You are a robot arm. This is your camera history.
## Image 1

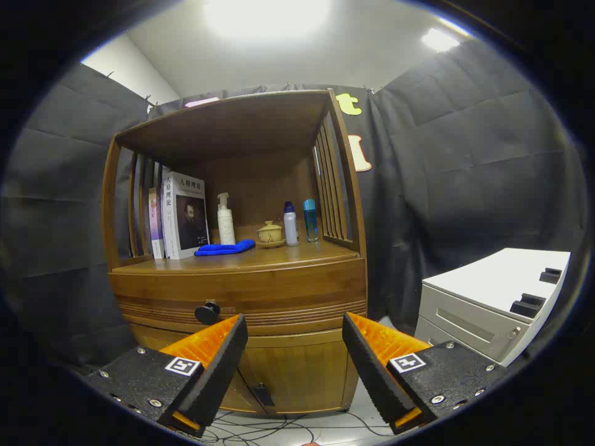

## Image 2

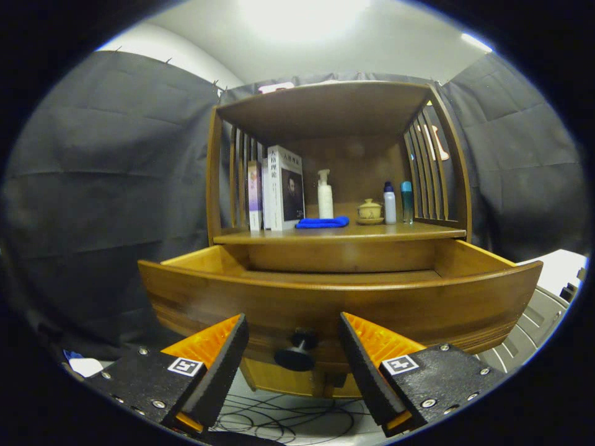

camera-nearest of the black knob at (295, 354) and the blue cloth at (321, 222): The black knob.
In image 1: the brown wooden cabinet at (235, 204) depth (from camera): 63.8 cm.
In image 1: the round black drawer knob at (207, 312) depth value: 23.3 cm.
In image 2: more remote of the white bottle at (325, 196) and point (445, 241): The white bottle at (325, 196).
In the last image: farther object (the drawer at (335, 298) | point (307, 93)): Point (307, 93).
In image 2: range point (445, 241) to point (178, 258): 51.9 cm.
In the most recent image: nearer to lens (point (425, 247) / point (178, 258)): Point (178, 258).
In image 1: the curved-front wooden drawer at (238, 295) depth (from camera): 27.3 cm.
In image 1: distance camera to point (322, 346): 27.2 cm.
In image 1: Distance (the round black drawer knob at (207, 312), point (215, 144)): 51.3 cm.
